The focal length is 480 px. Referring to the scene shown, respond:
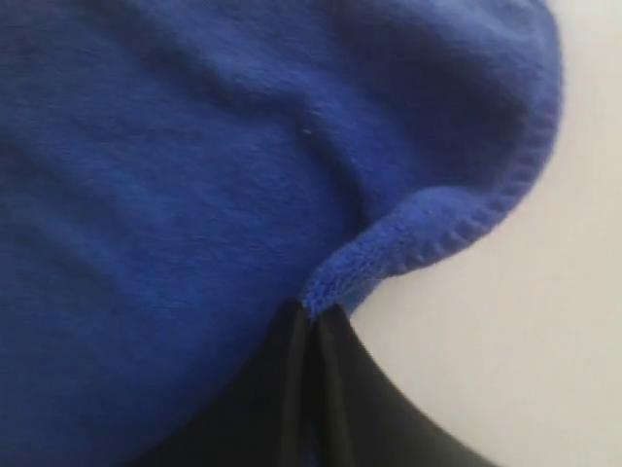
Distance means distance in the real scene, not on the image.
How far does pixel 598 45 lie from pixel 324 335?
12.1 centimetres

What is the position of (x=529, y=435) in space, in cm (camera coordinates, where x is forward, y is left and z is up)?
(15.7, -7.1, -7.2)

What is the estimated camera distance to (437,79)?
13.5cm

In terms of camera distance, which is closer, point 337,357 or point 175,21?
point 337,357

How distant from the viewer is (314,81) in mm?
138

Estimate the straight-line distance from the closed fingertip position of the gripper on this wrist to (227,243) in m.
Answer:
0.037

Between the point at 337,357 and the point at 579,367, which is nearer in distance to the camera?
the point at 337,357

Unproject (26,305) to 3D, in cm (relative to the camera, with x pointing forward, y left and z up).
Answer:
(13.4, 7.8, -2.6)

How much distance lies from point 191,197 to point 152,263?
2.1cm

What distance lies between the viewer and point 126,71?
0.140m

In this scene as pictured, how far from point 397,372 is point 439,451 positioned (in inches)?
3.90

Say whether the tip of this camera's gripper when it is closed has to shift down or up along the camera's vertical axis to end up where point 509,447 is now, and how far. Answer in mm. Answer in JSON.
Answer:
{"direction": "down", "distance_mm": 45}

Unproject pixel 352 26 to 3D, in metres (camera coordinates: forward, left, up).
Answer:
(0.137, -0.012, 0.053)

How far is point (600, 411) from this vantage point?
0.154m

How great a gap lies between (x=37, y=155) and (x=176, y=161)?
0.126 feet

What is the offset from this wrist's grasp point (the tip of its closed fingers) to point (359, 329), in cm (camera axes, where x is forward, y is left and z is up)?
(3.7, -1.7, -0.6)

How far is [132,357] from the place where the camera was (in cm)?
13.4

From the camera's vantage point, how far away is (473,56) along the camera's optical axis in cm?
13.0

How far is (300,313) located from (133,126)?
0.076m

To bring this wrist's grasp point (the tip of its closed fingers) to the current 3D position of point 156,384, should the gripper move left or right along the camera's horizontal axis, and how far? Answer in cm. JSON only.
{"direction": "left", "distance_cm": 4.2}

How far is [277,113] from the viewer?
0.138 metres

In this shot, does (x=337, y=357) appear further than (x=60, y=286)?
No

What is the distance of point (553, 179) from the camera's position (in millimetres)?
148

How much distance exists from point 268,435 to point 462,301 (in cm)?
10.5

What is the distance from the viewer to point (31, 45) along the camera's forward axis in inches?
5.44
